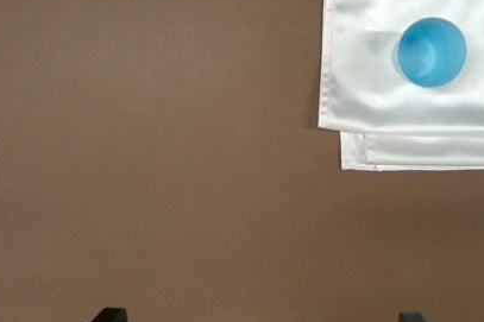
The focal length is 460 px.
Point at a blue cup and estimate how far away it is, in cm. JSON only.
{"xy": [433, 44], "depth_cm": 52.6}
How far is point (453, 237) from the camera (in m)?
0.609
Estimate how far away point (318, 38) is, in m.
0.581
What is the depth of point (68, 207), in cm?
61.6
